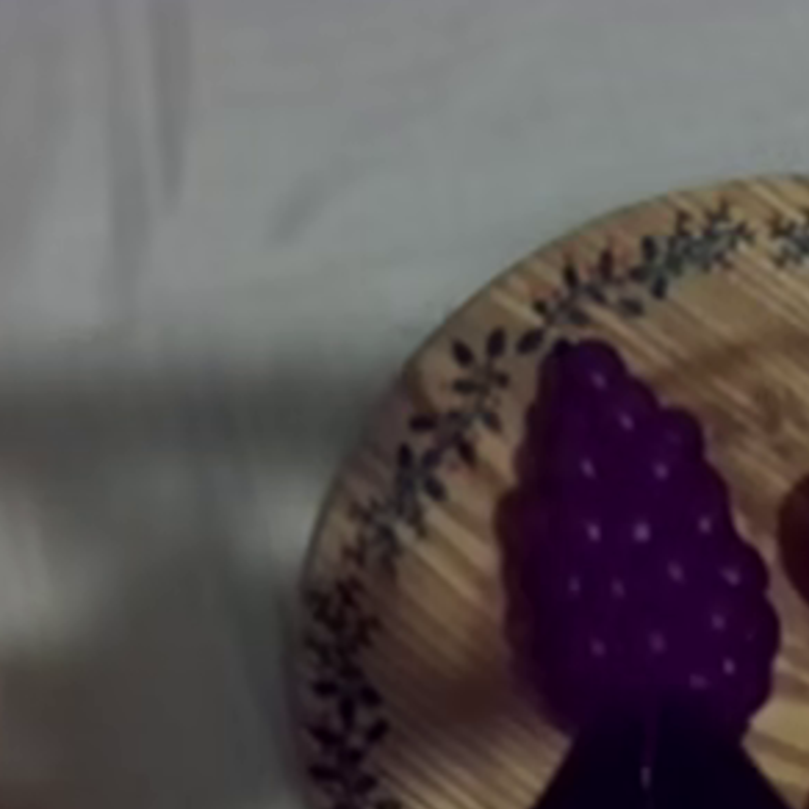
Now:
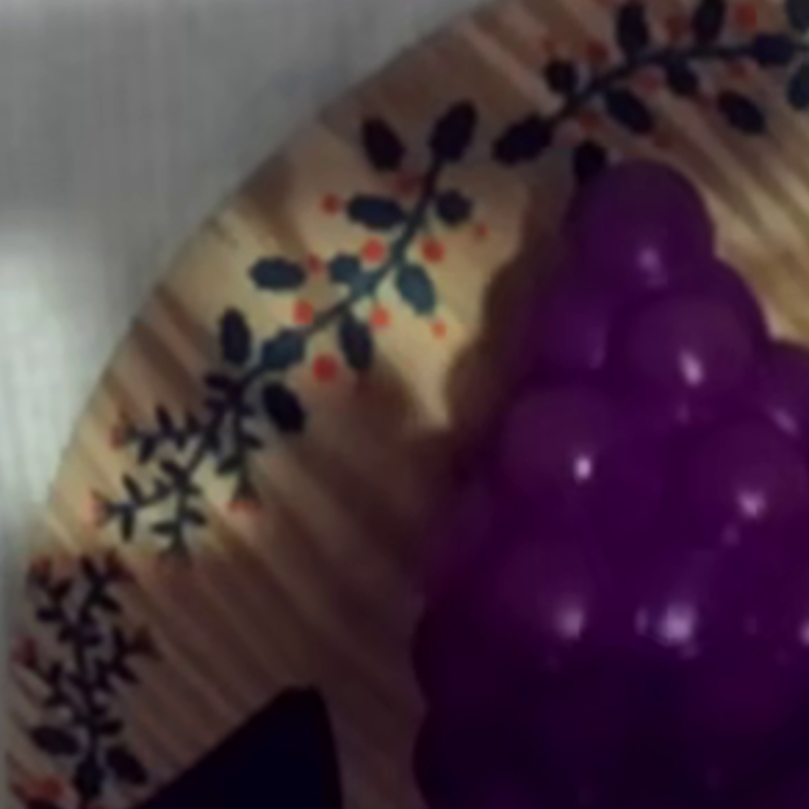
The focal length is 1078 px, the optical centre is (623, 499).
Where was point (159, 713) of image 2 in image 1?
[384, 659]
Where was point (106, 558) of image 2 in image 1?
[350, 579]
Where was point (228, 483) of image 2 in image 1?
[412, 530]
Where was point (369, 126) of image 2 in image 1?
[456, 345]
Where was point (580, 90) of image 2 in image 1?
[552, 311]
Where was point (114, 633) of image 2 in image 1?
[357, 618]
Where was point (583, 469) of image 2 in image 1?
[585, 472]
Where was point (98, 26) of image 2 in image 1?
[295, 311]
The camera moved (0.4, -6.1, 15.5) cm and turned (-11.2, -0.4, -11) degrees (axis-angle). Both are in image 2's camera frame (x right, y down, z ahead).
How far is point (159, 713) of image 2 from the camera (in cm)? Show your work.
Same point in image 1: (384, 659)
Lens distortion: too large to triangulate
Estimated depth ≈ 15.6 cm
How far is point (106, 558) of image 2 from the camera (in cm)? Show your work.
Same point in image 1: (350, 579)
Lens distortion: too large to triangulate
Estimated depth ≈ 15.1 cm
